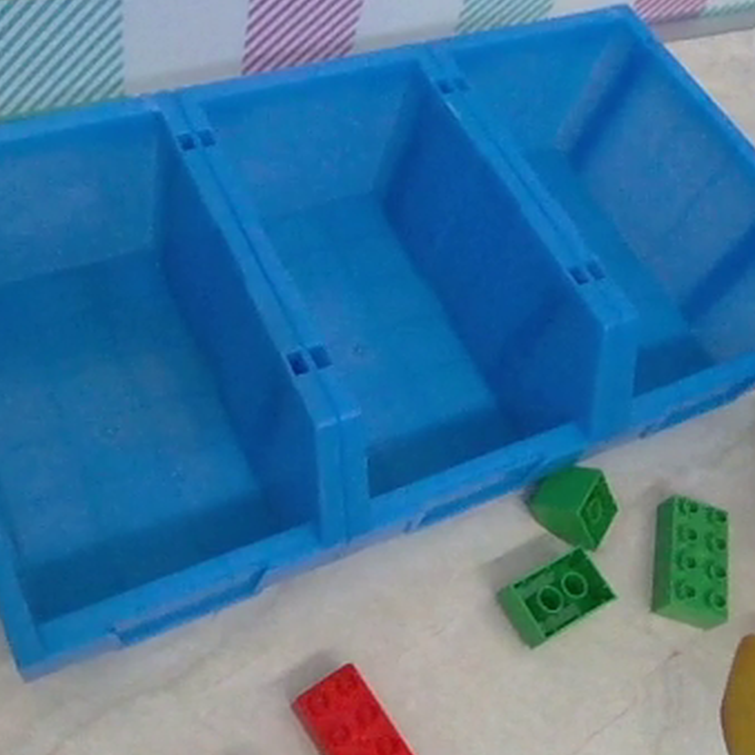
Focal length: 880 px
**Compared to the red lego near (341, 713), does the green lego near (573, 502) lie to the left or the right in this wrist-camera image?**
right

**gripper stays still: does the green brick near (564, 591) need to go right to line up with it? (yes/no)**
no

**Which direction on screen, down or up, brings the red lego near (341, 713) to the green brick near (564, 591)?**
up

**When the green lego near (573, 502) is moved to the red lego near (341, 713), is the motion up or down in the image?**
down

